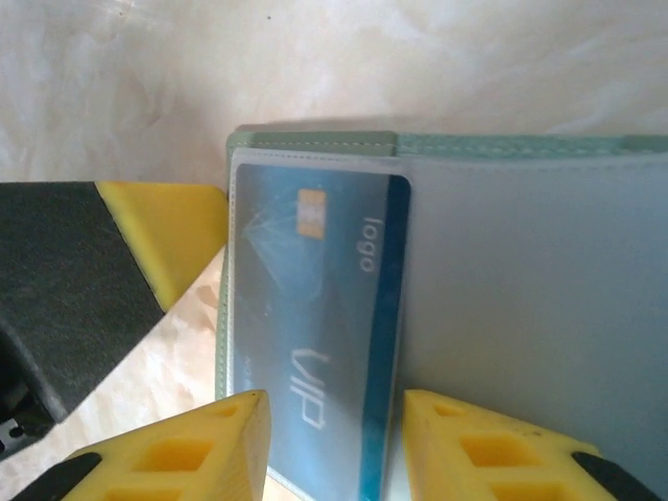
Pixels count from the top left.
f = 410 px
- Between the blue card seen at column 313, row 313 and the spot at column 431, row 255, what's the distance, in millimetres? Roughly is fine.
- about 36mm
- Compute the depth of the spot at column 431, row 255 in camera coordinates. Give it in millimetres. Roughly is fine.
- about 91mm
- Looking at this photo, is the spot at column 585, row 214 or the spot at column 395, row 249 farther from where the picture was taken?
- the spot at column 395, row 249
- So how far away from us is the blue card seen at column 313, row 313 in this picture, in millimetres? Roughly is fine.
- about 110mm
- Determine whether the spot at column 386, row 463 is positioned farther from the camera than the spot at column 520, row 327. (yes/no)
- yes
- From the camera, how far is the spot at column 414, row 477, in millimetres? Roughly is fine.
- about 82mm
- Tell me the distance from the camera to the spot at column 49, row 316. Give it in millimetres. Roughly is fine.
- about 90mm
